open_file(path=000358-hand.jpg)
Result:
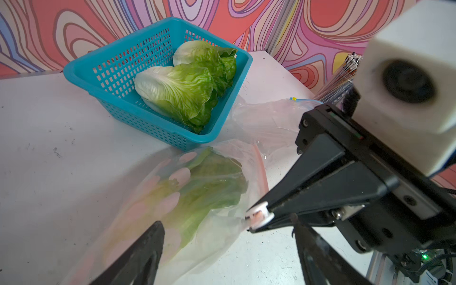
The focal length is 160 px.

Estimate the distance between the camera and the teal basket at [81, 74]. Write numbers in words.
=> Twenty-seven centimetres
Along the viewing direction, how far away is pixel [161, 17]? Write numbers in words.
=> Forty-six centimetres
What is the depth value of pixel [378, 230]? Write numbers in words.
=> Eleven centimetres
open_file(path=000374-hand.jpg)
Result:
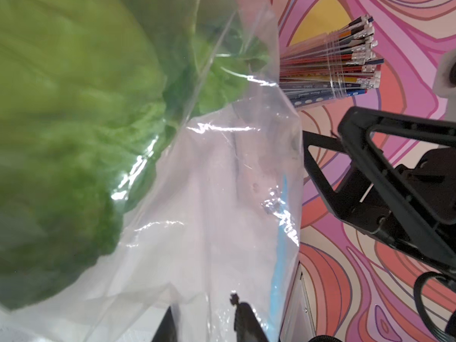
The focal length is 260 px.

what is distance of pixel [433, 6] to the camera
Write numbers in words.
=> Thirty-nine centimetres
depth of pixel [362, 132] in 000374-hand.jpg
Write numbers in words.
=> Fifteen centimetres
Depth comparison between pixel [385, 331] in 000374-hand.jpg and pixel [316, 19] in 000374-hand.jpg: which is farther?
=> Pixel [385, 331] in 000374-hand.jpg
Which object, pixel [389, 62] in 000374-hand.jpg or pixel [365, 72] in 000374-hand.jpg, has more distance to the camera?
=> Pixel [389, 62] in 000374-hand.jpg
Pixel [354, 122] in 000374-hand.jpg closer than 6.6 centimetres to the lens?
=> No
